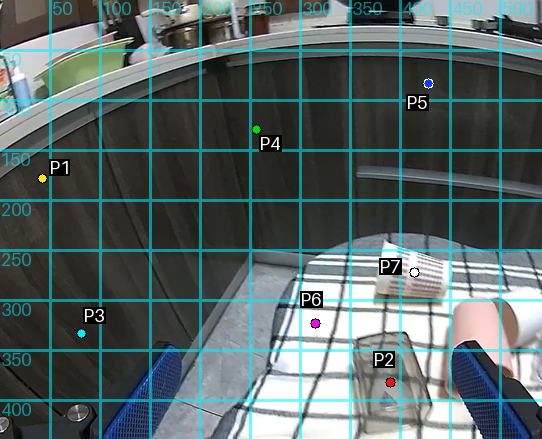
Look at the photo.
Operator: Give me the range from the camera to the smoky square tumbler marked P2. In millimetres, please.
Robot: 294mm
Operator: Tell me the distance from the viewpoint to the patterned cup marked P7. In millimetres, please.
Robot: 377mm
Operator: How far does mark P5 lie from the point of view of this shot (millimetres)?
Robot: 691mm
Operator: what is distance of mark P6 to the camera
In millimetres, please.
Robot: 403mm
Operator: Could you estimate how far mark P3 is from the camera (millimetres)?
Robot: 537mm
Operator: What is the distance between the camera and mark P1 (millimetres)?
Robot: 457mm
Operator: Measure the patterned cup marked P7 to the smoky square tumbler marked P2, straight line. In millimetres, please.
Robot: 146mm
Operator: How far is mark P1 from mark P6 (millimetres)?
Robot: 498mm
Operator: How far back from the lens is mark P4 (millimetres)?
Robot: 956mm
